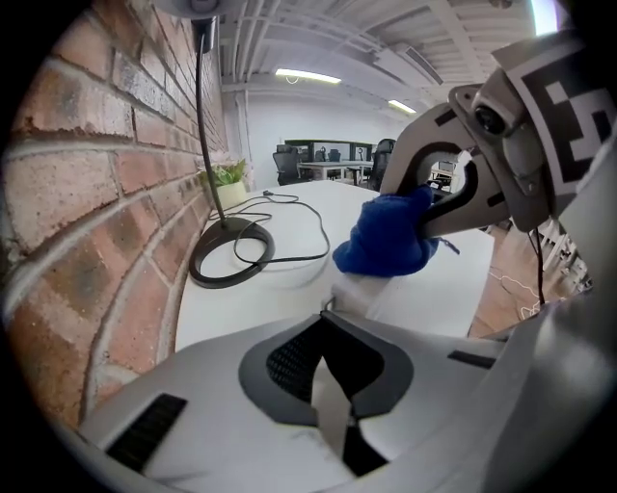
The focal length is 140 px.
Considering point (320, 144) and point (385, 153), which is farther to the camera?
point (320, 144)

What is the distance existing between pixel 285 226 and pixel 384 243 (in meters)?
0.24

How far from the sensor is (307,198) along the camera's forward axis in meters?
0.48

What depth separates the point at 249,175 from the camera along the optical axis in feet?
1.63

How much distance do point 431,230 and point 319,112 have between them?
460.2 centimetres

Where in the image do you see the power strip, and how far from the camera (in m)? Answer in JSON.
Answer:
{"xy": [375, 294], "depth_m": 0.101}

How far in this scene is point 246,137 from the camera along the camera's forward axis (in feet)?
8.77

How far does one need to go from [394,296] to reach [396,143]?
0.496 ft

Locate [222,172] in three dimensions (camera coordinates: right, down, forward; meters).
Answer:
(-0.316, -0.219, 0.389)

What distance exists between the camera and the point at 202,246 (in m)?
0.22

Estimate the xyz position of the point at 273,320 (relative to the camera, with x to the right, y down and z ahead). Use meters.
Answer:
(-0.047, 0.078, 0.129)

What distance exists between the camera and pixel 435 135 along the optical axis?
71mm

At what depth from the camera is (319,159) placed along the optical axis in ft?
12.60

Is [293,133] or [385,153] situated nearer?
[385,153]

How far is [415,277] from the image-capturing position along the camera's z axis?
16.8cm

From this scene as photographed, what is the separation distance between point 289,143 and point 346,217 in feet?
13.05

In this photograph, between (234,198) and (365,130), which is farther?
(365,130)

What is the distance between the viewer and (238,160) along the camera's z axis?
0.45m
